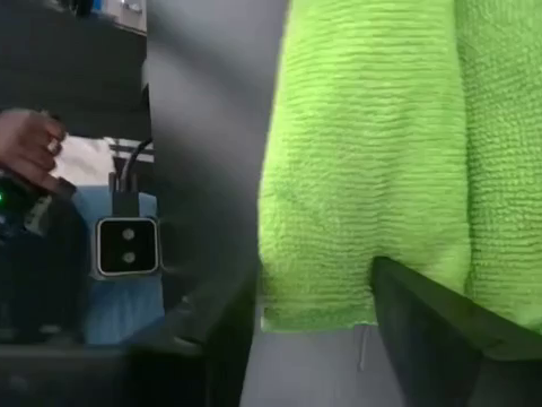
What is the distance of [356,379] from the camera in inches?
5.34

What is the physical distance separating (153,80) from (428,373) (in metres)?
0.332

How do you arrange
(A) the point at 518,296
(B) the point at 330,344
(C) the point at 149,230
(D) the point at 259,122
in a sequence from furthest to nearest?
(C) the point at 149,230, (D) the point at 259,122, (B) the point at 330,344, (A) the point at 518,296

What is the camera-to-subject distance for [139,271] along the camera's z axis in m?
0.284

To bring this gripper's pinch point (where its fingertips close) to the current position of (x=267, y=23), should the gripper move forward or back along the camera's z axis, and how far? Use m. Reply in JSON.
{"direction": "forward", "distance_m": 0.085}

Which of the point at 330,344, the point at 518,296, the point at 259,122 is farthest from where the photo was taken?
the point at 259,122

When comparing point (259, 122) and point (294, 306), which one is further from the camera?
point (259, 122)

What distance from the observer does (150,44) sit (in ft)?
1.142

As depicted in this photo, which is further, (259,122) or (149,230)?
(149,230)

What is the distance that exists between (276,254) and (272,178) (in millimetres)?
21

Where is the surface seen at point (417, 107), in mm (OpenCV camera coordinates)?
(39, -25, 95)

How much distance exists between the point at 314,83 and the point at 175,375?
0.261 feet

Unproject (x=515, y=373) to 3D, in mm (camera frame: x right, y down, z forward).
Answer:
(34, 24, 49)

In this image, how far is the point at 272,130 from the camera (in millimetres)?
106

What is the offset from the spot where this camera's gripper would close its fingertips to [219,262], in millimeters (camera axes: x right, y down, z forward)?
(-45, 17, 114)

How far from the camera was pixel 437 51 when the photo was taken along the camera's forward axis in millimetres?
94

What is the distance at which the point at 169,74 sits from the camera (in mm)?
303

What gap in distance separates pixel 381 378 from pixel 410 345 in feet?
0.184

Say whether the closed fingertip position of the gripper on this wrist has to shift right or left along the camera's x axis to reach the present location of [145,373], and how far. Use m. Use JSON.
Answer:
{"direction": "left", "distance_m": 0.027}

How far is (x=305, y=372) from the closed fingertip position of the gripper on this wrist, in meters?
0.073

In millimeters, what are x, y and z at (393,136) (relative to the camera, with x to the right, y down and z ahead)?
(33, -18, 96)

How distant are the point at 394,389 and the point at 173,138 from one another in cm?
23.7

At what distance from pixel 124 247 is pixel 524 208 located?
26.3 centimetres

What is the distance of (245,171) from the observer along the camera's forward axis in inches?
8.03

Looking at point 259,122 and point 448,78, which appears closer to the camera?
point 448,78

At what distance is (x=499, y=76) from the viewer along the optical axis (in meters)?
0.095

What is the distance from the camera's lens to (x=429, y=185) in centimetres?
9.6
